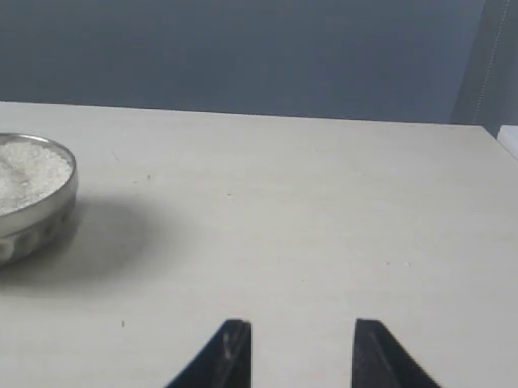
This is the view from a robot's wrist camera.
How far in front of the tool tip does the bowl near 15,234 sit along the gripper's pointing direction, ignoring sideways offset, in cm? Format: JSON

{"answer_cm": 22.0}

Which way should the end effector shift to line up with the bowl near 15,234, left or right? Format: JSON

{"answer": "left"}

